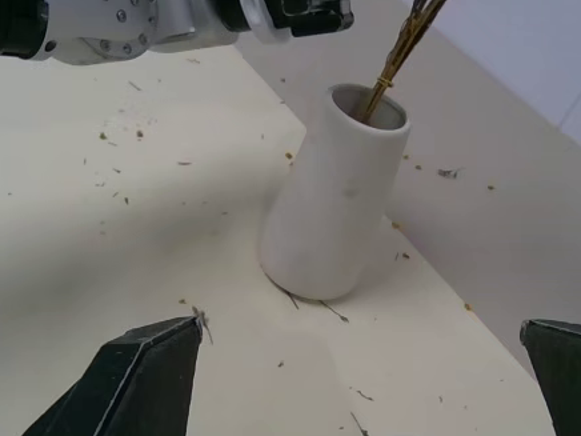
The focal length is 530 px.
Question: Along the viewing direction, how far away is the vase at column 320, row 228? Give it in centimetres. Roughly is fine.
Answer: 34 cm.

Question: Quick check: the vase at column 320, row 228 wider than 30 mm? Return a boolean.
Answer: True

